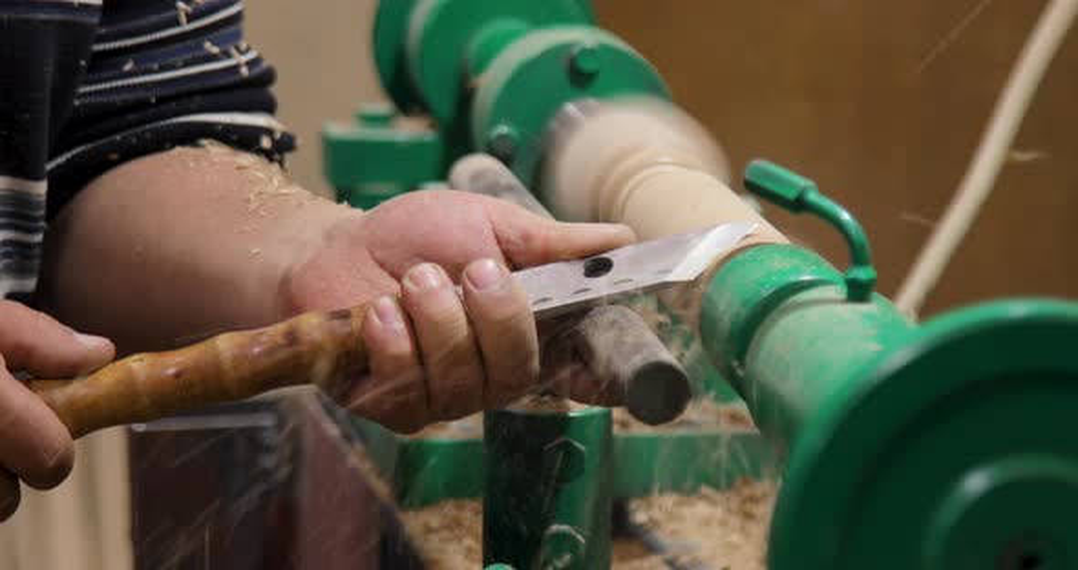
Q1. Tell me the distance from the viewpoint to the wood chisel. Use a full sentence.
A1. Seen from the camera, the wood chisel lies at a depth of 107.3 centimeters.

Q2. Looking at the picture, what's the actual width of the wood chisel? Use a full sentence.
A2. Edge to edge, the wood chisel spans 3.4 centimeters.

